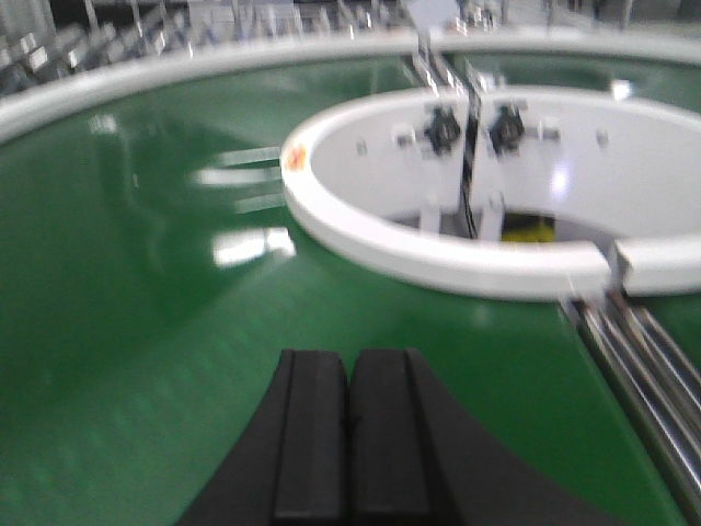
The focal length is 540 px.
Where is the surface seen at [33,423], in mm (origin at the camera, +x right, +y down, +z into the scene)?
(-232, 131, 400)

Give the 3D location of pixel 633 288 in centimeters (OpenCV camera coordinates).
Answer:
(26.0, 4.0, 49.9)

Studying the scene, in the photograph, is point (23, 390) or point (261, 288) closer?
point (23, 390)

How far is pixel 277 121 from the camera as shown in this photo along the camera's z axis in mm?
944

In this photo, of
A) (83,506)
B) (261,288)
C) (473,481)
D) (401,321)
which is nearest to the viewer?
(473,481)

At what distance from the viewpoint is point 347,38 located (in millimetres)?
1341

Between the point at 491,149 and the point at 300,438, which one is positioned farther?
the point at 491,149

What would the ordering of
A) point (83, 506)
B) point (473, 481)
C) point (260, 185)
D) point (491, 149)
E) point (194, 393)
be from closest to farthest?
point (473, 481) → point (83, 506) → point (194, 393) → point (260, 185) → point (491, 149)

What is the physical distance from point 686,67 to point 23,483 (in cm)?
136.9

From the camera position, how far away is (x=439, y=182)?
3.221ft

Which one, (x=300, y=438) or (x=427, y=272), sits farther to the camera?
(x=427, y=272)

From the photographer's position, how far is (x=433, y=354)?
0.452 m

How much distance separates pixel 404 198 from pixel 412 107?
16.1cm

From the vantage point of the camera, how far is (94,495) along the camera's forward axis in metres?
0.351

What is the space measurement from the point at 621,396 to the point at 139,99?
0.985 meters

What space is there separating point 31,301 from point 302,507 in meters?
0.534

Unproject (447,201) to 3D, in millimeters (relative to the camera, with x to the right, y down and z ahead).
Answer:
(181, -81, 1004)

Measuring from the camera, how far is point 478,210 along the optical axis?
3.451 feet

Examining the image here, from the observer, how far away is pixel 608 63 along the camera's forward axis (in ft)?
4.035

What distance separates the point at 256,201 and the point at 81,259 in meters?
0.210

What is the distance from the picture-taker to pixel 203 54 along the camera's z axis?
1215 millimetres

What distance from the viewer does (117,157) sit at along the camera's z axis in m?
0.819

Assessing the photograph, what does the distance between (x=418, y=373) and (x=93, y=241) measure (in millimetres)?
582
